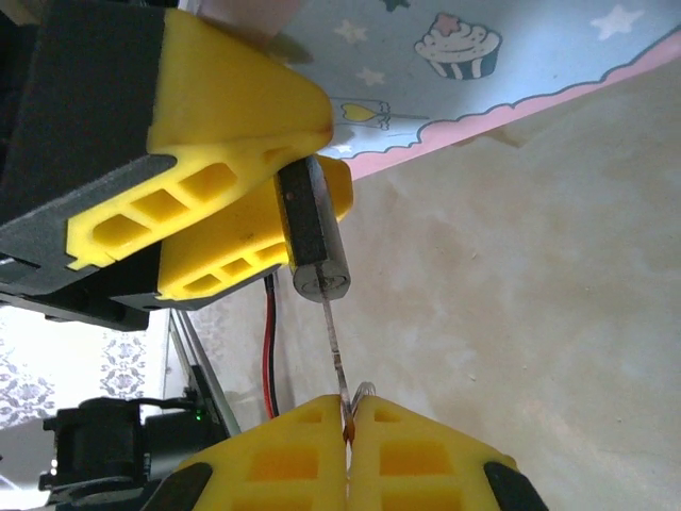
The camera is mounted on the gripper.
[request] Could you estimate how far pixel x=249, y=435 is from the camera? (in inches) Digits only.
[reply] 3
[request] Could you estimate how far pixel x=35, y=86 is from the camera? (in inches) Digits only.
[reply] 3
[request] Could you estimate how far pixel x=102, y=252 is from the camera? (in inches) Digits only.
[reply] 3
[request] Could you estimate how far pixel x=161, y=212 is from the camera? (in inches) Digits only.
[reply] 3
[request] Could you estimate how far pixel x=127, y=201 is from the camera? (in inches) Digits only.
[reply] 3
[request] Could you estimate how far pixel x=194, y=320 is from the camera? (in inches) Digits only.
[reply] 22
